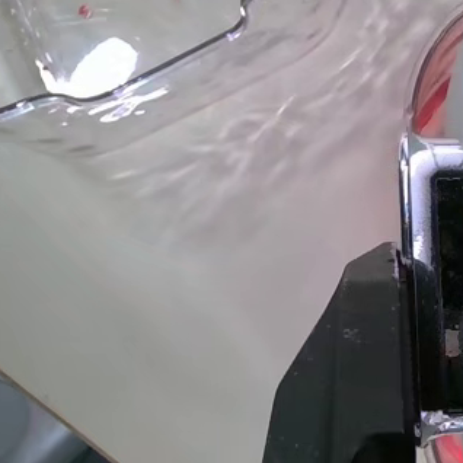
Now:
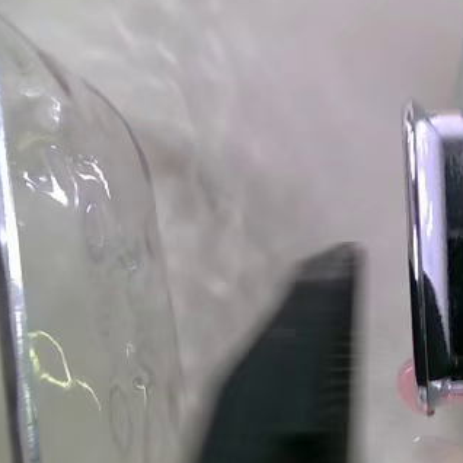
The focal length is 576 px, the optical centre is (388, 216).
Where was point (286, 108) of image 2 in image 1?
out of view
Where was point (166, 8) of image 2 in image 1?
out of view
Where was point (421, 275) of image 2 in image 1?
moved
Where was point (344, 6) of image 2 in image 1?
out of view
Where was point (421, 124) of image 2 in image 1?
moved
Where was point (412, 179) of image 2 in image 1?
moved
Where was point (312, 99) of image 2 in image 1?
out of view
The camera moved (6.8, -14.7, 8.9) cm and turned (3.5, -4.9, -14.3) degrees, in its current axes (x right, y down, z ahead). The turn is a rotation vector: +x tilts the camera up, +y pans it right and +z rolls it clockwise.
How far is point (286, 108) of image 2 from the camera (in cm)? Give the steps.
Same point in image 1: out of view, so can't triangulate
Depth ≈ 15.2 cm
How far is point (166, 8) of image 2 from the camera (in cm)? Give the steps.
Same point in image 1: out of view, so can't triangulate
Depth ≈ 15.7 cm
